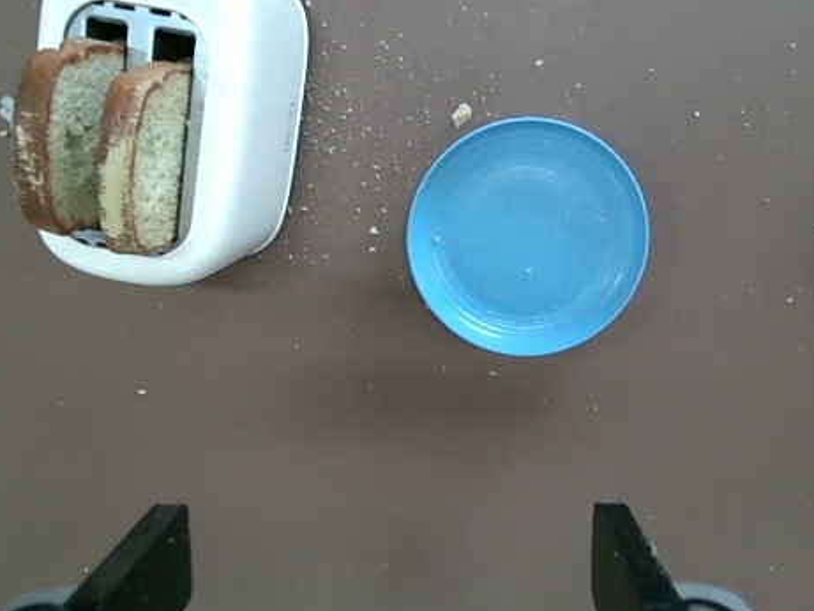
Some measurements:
(1) Poking the white toaster so it moves away from the image's vertical centre line: right or left side?
Solution: Right.
(2) Gust hitting the white toaster on its centre-facing side: would it move left or right in the photo?
Solution: Left.
